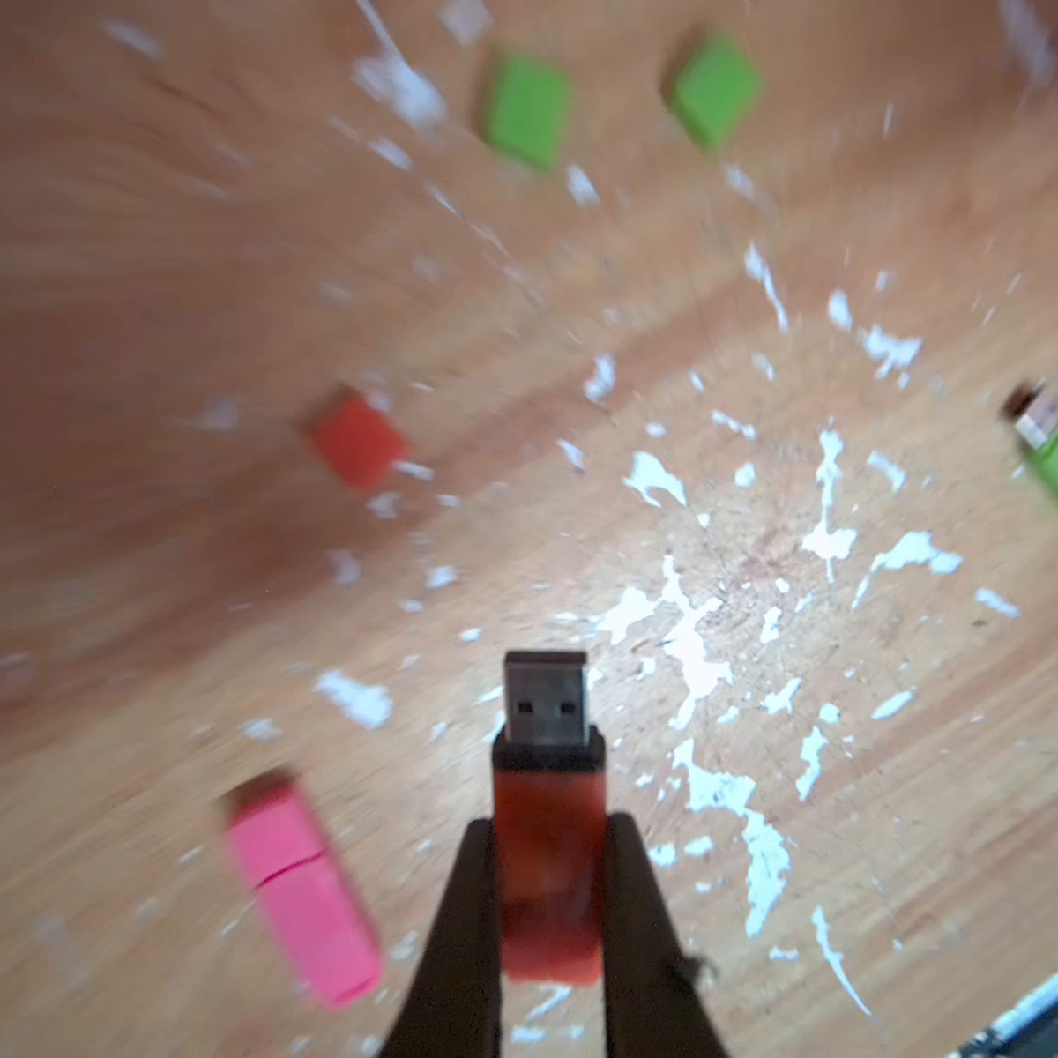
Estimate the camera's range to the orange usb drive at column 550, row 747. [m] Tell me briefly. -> The orange usb drive at column 550, row 747 sits 0.084 m from the camera.
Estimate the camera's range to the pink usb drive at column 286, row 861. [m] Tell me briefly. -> The pink usb drive at column 286, row 861 sits 0.151 m from the camera.
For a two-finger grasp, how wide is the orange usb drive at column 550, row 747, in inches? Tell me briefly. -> The orange usb drive at column 550, row 747 is approximately 0.6 in in width.
